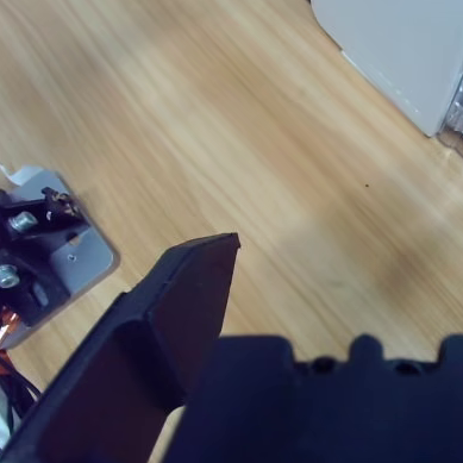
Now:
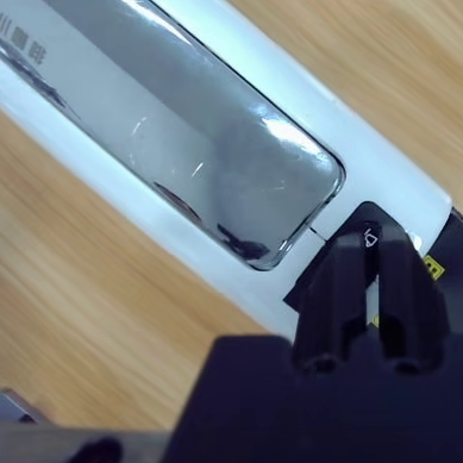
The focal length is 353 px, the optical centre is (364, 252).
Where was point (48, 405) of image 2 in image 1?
[96, 197]
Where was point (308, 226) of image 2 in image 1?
out of view
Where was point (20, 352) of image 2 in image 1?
[89, 139]
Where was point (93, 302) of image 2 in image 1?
[187, 103]
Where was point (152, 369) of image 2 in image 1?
[228, 176]
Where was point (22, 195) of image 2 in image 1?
[151, 9]
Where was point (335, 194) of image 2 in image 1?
out of view
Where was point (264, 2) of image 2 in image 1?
out of view
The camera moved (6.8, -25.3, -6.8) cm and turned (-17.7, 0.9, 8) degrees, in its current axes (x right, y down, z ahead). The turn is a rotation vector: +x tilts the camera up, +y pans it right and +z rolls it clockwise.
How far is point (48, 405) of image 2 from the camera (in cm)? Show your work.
Same point in image 1: (96, 197)
Lens distortion: too large to triangulate
Estimated depth ≈ 34.0 cm
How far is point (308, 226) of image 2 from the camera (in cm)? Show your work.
Same point in image 1: out of view, so can't triangulate
Estimated depth ≈ 12.3 cm
